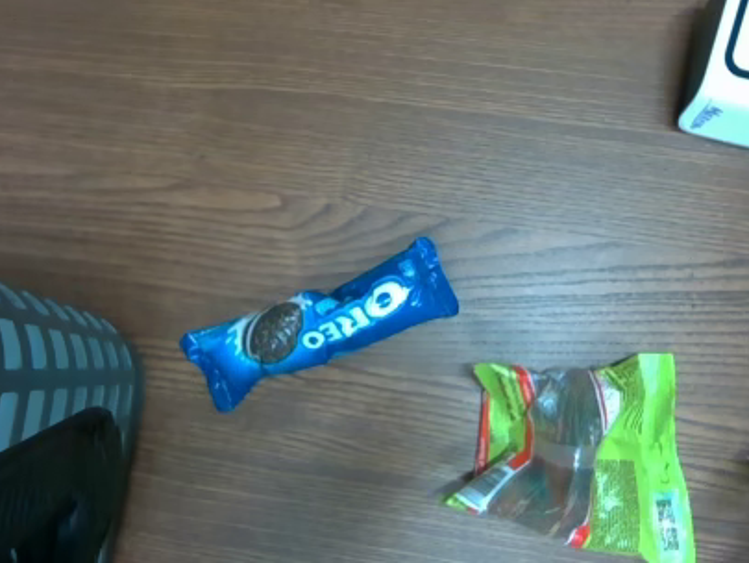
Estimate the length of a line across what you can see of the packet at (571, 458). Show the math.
True size ≈ 14.2 cm
Edges: (478, 458), (677, 458)
Size in pixels = 677 - 478 = 199 px
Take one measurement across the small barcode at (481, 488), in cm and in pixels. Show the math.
True size ≈ 3.7 cm
Edges: (467, 506), (502, 463)
Size in pixels = sqrt((502 - 467)^2 + (506 - 463)^2) = 55 px
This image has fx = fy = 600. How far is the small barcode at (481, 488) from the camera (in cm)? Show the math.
Depth = focal length * true size / size in pixels = 600 * 3.7 / 55 = 40.4 cm
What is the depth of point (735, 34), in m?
0.424
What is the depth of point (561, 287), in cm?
46.1
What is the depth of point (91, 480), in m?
0.083
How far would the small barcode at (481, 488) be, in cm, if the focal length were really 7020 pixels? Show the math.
Depth = focal length * true size / size in pixels = 7020 * 3.7 / 55 = 472.3 cm
